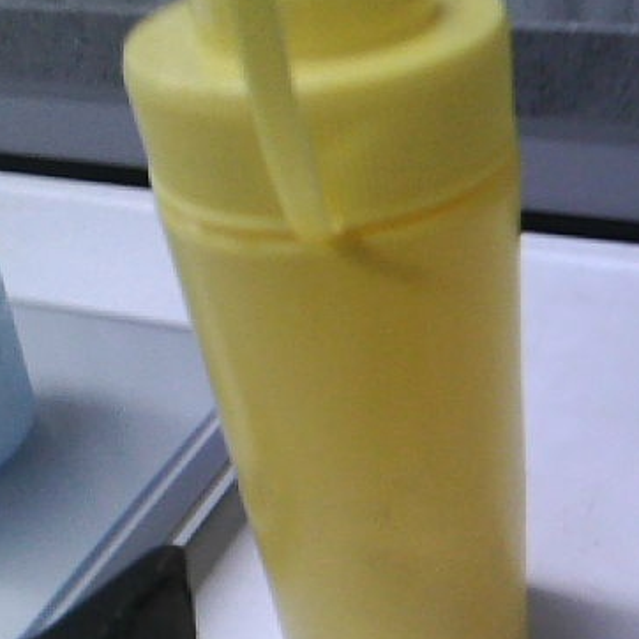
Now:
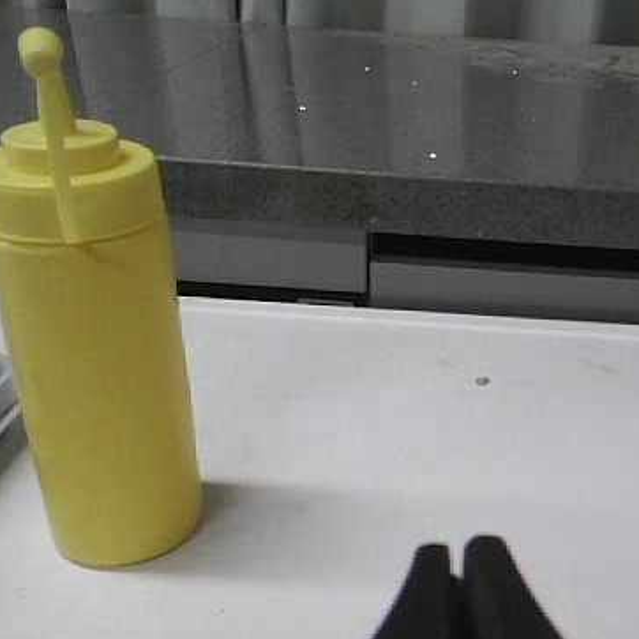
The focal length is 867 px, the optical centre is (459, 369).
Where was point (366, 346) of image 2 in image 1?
out of view
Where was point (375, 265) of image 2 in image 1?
out of view
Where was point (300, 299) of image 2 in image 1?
out of view
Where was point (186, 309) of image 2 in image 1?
hidden
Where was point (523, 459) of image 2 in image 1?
out of view
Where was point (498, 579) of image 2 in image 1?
on the gripper
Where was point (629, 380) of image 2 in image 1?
out of view
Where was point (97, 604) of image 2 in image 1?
out of view
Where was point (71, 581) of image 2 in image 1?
out of view
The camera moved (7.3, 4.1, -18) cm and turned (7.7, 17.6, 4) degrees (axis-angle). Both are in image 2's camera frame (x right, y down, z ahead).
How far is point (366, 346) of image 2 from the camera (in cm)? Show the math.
Same point in image 1: out of view, so can't triangulate
Estimated depth ≈ 54.7 cm
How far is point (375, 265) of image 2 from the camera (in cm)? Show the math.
Same point in image 1: out of view, so can't triangulate
Estimated depth ≈ 59.3 cm
